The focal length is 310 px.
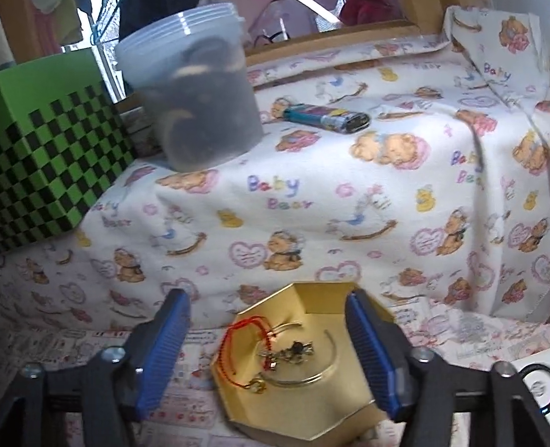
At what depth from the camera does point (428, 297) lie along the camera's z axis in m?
0.232

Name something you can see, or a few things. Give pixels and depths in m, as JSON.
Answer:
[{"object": "lighter", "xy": [327, 117], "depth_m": 0.192}, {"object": "lidded plastic tub", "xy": [196, 89], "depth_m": 0.172}]

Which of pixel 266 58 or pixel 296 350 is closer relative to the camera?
pixel 296 350

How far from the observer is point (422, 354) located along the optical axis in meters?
0.073

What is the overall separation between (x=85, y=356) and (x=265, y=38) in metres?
0.414

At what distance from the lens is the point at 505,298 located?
241mm

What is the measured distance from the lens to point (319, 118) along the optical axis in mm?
198

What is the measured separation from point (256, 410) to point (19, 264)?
0.290 meters

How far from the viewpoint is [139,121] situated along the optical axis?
0.278m

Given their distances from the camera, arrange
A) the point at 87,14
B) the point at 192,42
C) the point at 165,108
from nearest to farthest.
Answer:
the point at 192,42, the point at 165,108, the point at 87,14

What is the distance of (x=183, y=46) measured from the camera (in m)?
0.153

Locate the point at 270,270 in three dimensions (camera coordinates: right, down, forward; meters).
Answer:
(-0.004, 0.035, 0.228)

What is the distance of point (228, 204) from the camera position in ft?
0.633

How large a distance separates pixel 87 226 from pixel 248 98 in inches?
6.33

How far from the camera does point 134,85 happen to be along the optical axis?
17.5 centimetres

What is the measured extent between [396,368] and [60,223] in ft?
0.749

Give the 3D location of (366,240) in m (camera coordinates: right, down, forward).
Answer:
(0.063, 0.012, 0.203)

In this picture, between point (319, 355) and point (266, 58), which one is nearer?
point (319, 355)
